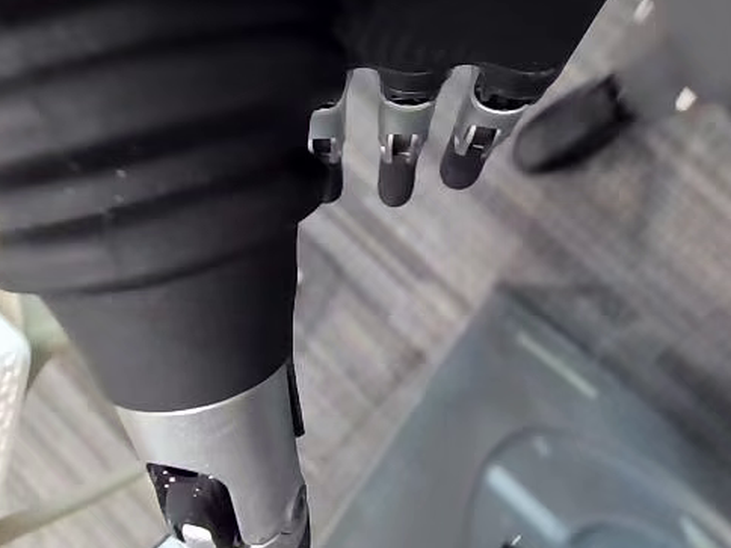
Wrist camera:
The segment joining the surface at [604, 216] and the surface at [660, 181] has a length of 6.2 cm.
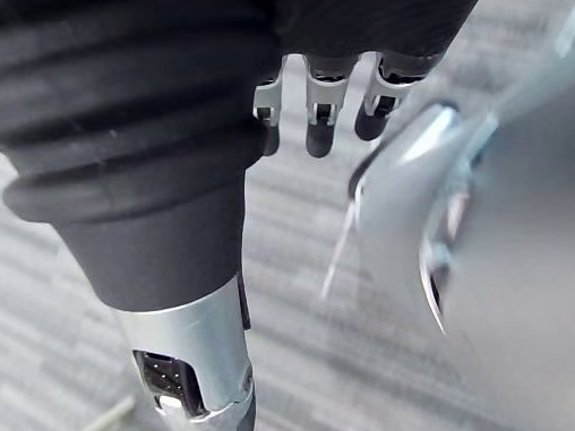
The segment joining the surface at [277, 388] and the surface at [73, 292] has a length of 51.0 cm.
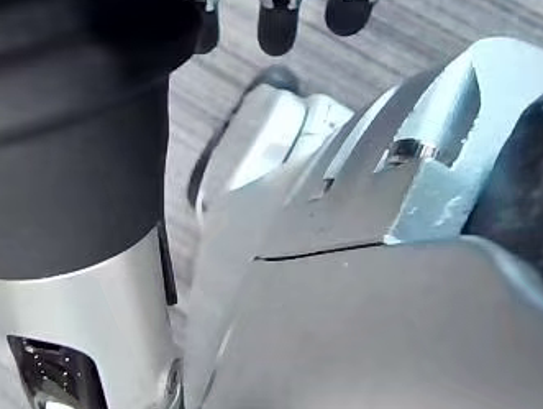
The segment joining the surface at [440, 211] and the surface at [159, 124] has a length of 6.1 cm.
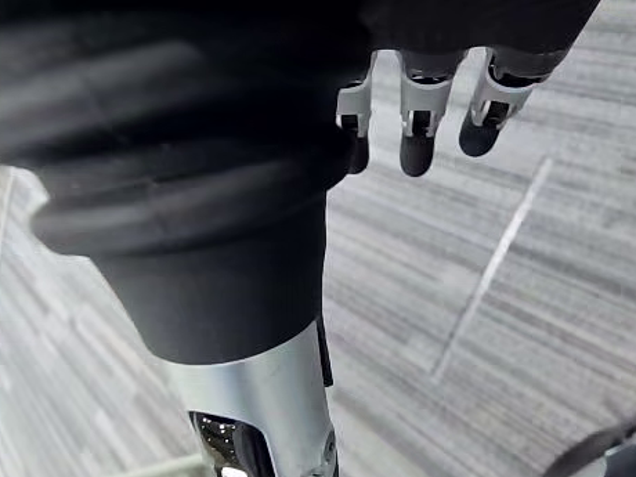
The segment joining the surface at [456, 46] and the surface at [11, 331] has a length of 171.2 cm.
